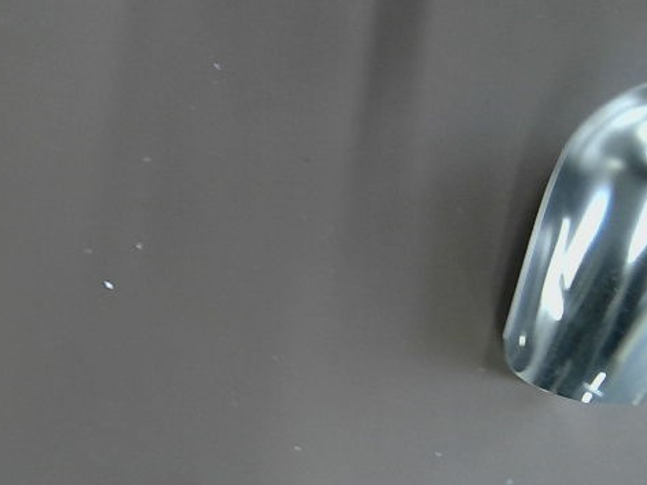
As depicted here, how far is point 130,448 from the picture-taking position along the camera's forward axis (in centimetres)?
29.1

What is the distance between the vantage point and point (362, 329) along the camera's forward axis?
30.3 centimetres

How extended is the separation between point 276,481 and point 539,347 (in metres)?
0.136

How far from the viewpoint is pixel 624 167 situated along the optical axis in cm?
29.2

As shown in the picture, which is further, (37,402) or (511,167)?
(511,167)

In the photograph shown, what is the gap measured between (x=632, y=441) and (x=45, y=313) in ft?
0.937

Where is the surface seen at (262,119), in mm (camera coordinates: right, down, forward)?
(-30, -60, 310)

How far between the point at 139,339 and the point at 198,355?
0.029 meters

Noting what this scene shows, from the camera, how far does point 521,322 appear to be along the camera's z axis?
0.285 m

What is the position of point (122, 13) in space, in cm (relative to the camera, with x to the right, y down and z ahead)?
(-9.9, -11.3, 31.2)

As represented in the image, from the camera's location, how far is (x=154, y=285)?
299mm

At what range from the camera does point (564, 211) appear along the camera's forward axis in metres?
0.281

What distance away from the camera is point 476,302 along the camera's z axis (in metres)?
0.307

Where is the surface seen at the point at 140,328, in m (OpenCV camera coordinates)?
(-0.087, 0.041, 0.297)

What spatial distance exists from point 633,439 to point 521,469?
2.20 inches

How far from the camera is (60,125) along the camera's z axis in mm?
304

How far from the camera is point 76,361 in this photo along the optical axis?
0.294 m

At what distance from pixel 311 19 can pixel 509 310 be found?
0.172 meters

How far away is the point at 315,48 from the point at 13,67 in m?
0.148
